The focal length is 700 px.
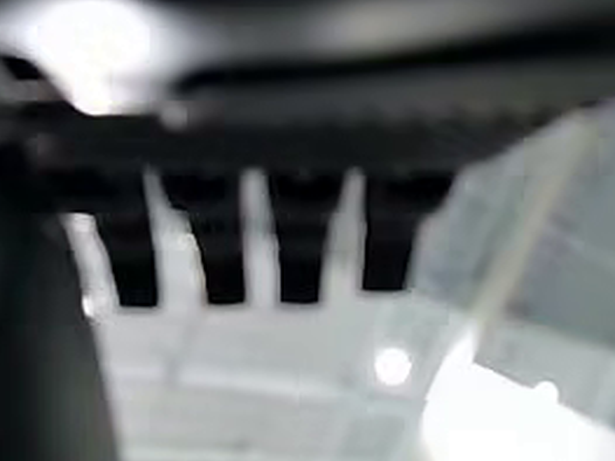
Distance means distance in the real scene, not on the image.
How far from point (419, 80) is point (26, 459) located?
0.045 meters

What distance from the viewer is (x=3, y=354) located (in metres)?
0.055

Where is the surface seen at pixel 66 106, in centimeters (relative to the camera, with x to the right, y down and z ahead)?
(-2.1, -1.0, 6.2)

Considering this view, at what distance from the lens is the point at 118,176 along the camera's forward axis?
0.093 m

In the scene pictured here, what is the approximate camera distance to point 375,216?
5.35 inches

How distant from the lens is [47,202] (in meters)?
0.069

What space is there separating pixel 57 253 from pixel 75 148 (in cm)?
1.1

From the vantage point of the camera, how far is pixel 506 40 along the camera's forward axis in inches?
2.23

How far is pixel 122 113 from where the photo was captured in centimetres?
6.4

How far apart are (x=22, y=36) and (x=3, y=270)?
1.8 centimetres

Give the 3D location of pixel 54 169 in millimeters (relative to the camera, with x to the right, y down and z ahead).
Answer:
(-27, -6, 76)

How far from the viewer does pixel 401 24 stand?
0.055m

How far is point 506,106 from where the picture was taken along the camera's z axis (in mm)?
64

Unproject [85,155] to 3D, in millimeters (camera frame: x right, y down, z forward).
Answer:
(-22, -7, 70)

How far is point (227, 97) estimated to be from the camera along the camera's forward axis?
6.1cm
